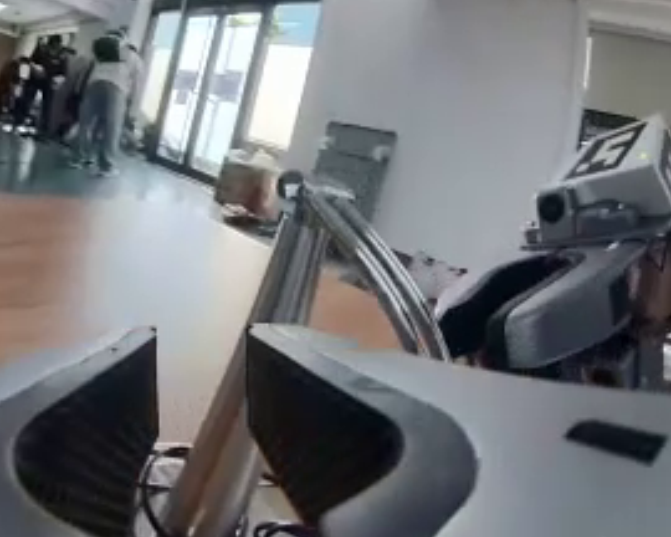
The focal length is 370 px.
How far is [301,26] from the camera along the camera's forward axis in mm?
3811

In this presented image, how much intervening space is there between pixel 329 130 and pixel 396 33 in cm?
109.5

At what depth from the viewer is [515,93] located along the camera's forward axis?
2.798 meters

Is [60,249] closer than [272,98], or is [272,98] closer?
[60,249]

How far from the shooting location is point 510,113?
2.843 m

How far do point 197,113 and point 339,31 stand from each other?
2.385 m

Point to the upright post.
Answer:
(237,371)

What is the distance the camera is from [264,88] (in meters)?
4.135

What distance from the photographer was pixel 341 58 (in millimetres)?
3304

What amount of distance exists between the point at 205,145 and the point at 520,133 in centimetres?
369.0

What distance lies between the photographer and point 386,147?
3.244 meters

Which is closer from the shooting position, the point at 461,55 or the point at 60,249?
the point at 60,249

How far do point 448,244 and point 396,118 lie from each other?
3.759ft

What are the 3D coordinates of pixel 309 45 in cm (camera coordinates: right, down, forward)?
(-16.7, -248.1, 381.6)

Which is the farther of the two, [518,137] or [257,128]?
[257,128]

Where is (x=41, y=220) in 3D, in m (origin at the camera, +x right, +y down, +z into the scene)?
(-0.562, -0.062, 0.583)

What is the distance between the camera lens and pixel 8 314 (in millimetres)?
329

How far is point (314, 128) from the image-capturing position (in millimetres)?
3524
